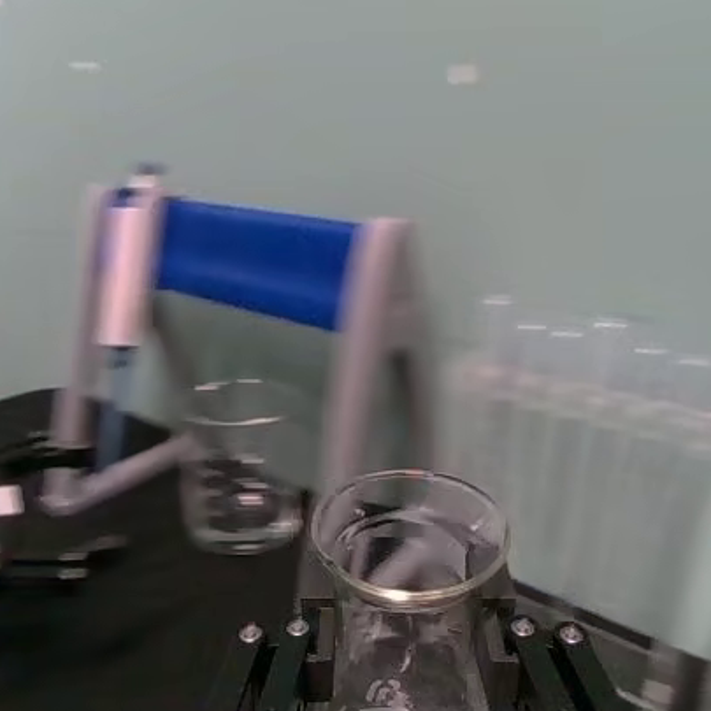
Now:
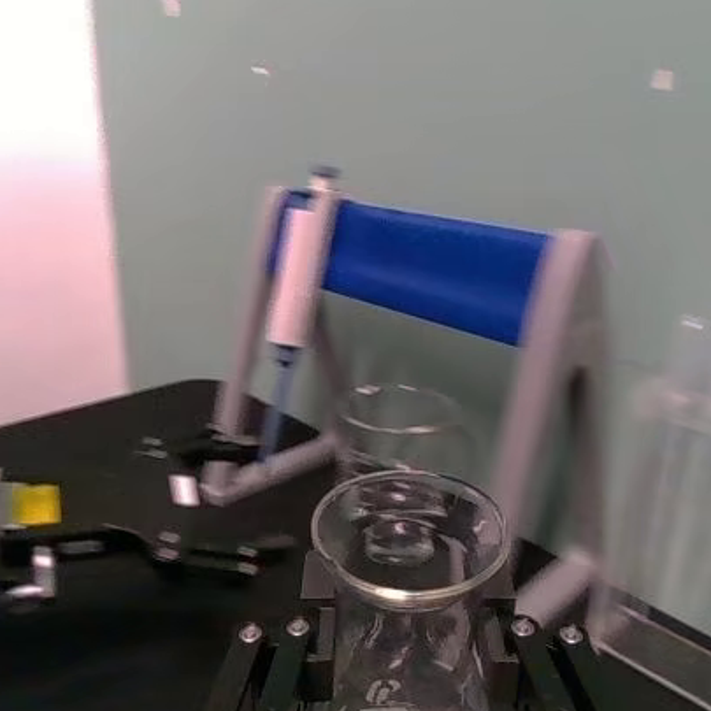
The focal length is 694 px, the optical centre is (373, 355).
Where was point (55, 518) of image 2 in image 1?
out of view
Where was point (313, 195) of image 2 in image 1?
[137, 193]
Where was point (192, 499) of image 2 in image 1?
[12, 509]
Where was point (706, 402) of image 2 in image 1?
[517, 374]
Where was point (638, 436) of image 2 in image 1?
[456, 409]
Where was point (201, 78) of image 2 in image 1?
[25, 74]
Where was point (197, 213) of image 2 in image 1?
[32, 216]
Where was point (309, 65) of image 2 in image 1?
[136, 62]
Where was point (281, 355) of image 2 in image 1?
[115, 356]
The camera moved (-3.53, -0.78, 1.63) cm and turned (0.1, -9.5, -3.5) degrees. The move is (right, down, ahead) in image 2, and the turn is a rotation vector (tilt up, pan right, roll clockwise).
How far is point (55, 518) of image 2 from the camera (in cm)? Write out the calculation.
Same point in image 1: out of view, so can't triangulate
Depth: about 35.4 cm
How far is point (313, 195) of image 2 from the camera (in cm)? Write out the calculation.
Same point in image 1: (137, 193)
Lens distortion: small
Without the rotation = (137, 193) rotated by (-0.1, 9.5, 3.5) degrees = (269, 191)
Disparity in x = 269 - 313 = -44 px
Pixels from centre = 269 - 373 = -104 px
Depth = (focal length * move right - pixels from centre * move ahead) / disparity = (694 * (-3.53) - (-104) * 1.63) / (-44) = (-2449.82 - (-169.52)) / (-44) = -2280.3 / (-44) = 51.8 cm
